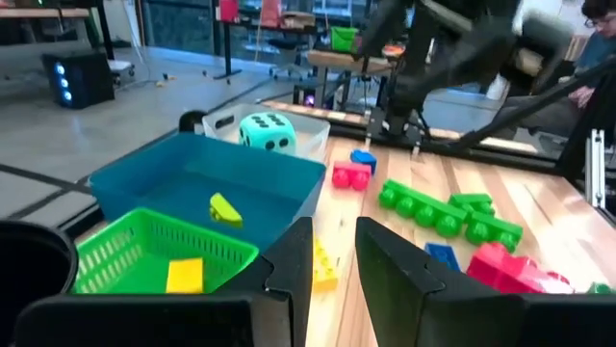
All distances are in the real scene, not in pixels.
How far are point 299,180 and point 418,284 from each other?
0.416m

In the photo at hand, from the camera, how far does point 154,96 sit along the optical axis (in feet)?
11.711

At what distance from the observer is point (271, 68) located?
187.26 inches

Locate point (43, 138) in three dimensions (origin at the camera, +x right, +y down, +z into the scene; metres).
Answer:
(-2.122, -0.304, 2.454)

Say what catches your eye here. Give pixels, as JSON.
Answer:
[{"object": "clear tray", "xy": [307, 125]}]

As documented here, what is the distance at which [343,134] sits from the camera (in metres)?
0.731

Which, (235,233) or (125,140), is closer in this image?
(235,233)

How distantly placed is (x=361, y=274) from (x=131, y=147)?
2.758 metres

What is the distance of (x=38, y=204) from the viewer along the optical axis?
1737 mm

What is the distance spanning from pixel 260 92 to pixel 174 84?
1.135 meters

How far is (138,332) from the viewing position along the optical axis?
36 millimetres

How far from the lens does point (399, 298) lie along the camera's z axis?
6.8 cm

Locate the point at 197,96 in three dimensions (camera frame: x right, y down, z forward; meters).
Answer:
(-1.334, -0.945, 3.694)

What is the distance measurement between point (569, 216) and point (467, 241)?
22.7 cm

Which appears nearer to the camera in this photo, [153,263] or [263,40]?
[153,263]

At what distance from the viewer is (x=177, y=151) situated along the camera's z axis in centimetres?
50.4

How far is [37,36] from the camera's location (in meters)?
2.932

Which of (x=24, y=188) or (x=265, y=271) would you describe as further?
(x=24, y=188)
